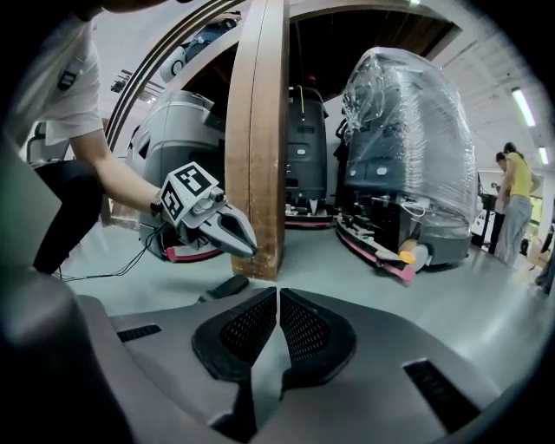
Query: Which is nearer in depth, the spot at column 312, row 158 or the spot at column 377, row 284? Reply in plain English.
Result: Checking the spot at column 312, row 158 against the spot at column 377, row 284, the one with less depth is the spot at column 377, row 284.
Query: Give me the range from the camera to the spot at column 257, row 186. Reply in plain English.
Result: The depth of the spot at column 257, row 186 is 0.332 metres.
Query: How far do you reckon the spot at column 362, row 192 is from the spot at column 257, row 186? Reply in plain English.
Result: Straight-line distance, the spot at column 362, row 192 to the spot at column 257, row 186: 0.580 metres.
